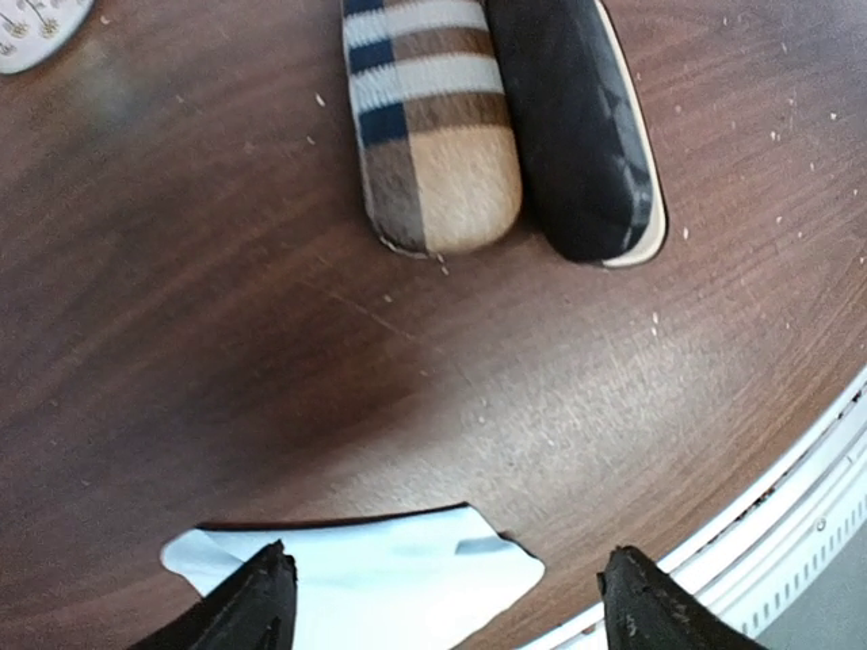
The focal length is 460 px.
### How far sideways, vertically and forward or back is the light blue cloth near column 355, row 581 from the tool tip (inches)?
2 inches left, 4 inches down and 2 inches forward from the fingertips.

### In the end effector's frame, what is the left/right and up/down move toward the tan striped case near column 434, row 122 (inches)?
Shift 0 inches left and 4 inches up.

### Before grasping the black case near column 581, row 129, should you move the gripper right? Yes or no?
yes

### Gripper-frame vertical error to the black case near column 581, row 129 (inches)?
The up/down move of the end effector in its own frame that lines it up with the black case near column 581, row 129 is 4 inches up.

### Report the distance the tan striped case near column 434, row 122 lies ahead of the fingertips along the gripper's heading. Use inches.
The tan striped case near column 434, row 122 is 4 inches ahead.

